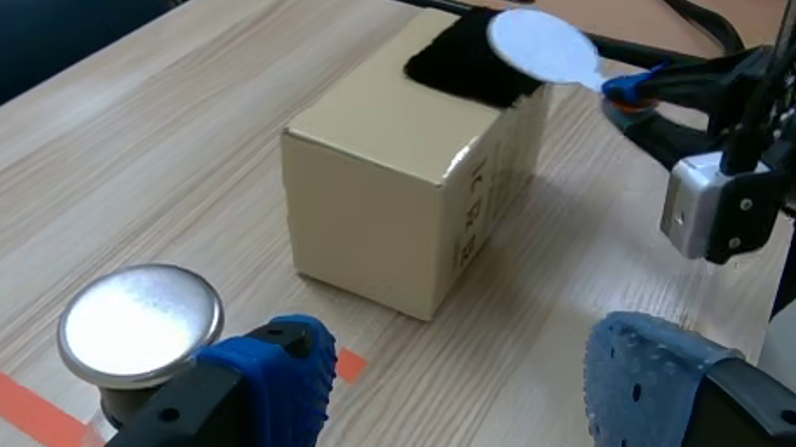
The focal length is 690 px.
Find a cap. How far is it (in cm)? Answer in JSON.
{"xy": [140, 322], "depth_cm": 20.8}
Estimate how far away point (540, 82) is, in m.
0.396
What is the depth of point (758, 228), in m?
0.308
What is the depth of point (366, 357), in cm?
39.3
